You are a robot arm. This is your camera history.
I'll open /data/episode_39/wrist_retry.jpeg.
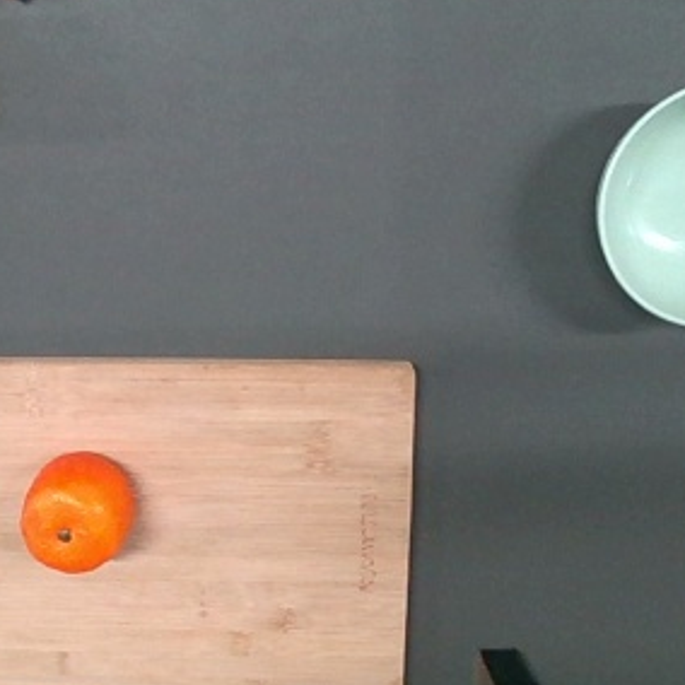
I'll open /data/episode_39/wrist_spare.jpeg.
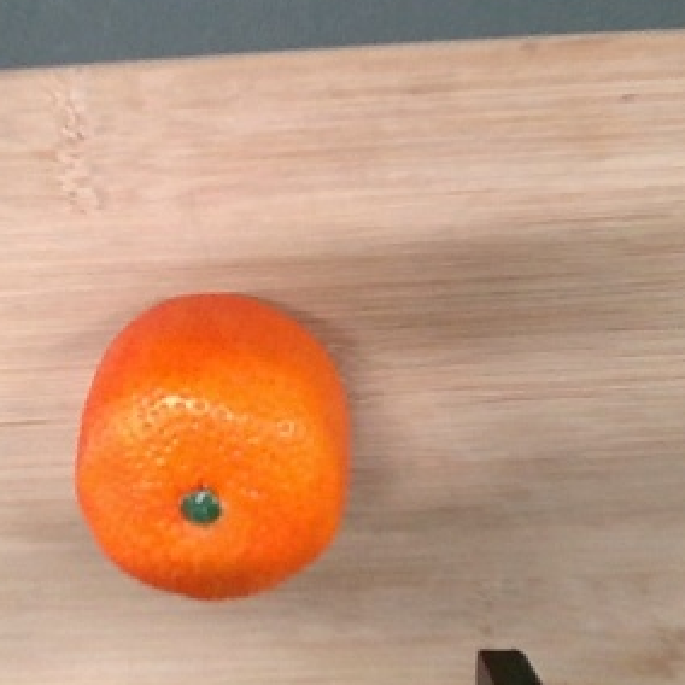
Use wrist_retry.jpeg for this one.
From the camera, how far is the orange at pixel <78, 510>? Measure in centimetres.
55.1
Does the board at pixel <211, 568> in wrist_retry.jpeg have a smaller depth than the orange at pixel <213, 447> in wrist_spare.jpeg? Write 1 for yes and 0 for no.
0
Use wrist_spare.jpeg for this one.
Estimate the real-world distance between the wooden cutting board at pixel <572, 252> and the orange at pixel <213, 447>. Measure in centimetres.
10.7
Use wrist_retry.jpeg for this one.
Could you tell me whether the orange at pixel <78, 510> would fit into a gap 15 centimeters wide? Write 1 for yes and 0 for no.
1
